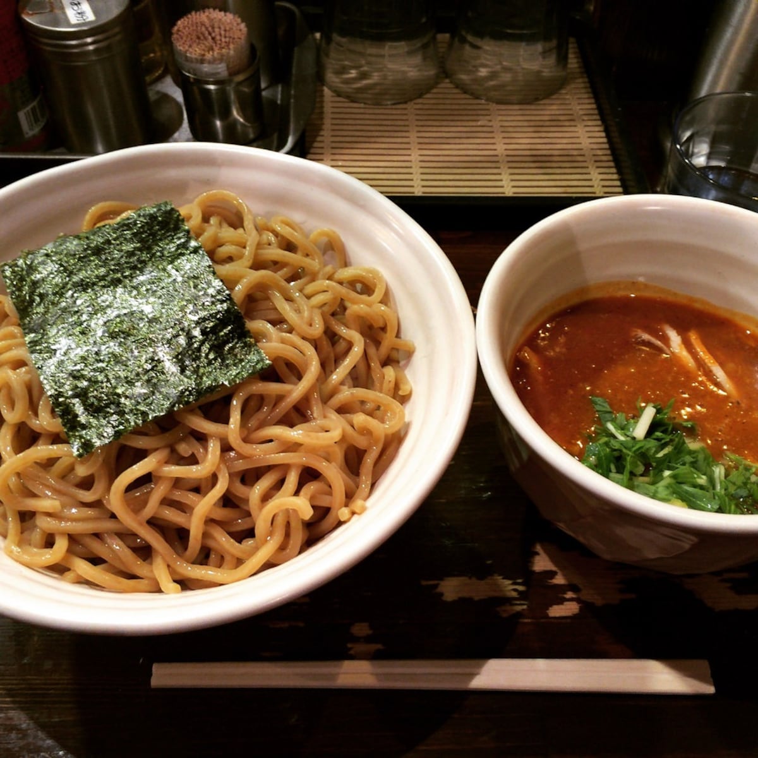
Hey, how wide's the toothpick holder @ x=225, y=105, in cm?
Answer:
Roughly 4.4 centimetres
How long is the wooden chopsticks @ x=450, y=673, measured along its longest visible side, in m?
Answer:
Roughly 0.235 metres
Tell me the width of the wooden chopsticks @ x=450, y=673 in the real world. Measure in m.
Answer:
Roughly 0.011 metres
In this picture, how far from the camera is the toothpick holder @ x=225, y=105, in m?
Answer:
Roughly 0.593 metres
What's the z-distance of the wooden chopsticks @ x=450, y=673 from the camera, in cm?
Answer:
Roughly 43.9 centimetres
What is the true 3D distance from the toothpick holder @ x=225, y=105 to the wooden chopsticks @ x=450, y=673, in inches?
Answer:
Roughly 13.4 inches
